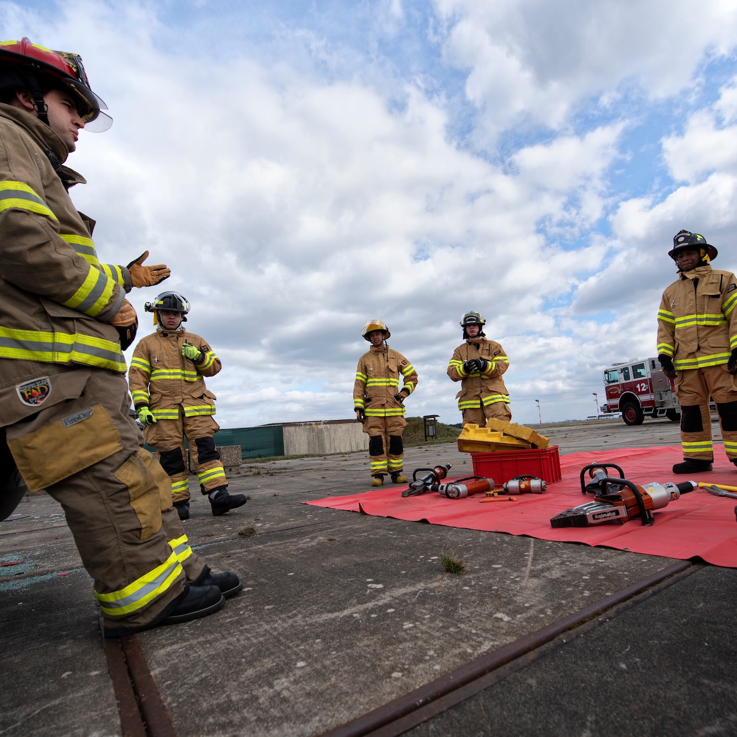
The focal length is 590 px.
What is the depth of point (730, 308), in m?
3.926
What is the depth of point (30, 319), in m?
1.794
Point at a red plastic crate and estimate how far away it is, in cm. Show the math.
Pixel: (518, 465)
Edge pixels: (471, 466), (557, 464)
Apparent span = √((557 - 471)² + (466 - 464)²) = 86 px
True span ≈ 58.5 cm
Distance from the camera = focal length · true span / apparent span = 590 · 58.5 / 86 = 401.3 cm
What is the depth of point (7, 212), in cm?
172.7
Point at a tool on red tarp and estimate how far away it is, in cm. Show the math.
Pixel: (618, 499)
Edge pixels: (551, 519), (695, 487)
Apparent span = √((695 - 551)² + (519 - 487)²) = 148 px
True span ≈ 67.4 cm
Distance from the camera = focal length · true span / apparent span = 590 · 67.4 / 148 = 268.7 cm
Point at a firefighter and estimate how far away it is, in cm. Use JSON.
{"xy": [55, 325], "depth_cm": 182.9}
